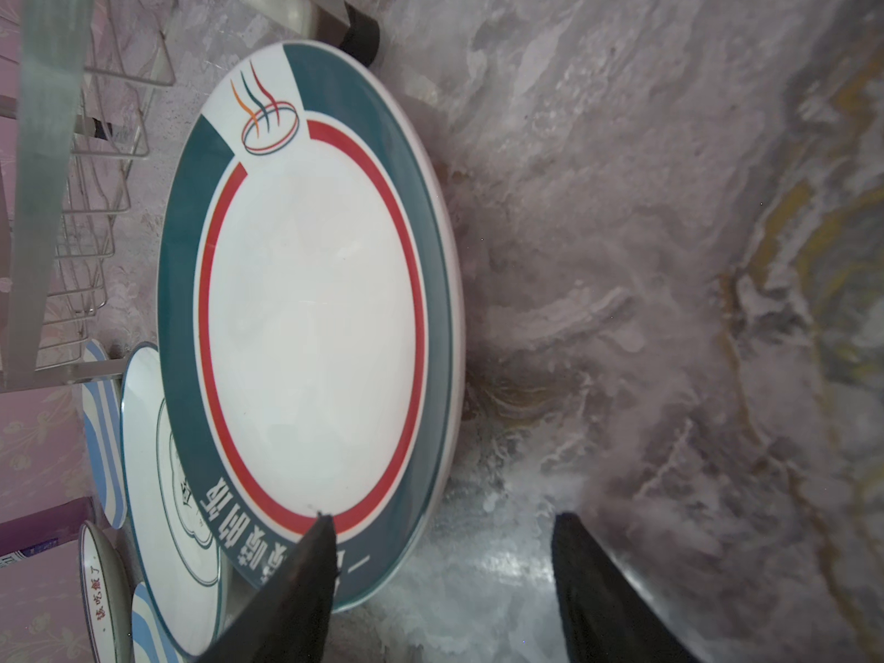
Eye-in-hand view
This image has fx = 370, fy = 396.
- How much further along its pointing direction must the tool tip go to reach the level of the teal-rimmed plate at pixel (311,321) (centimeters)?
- 8.1 cm
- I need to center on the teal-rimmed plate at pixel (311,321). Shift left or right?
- Left
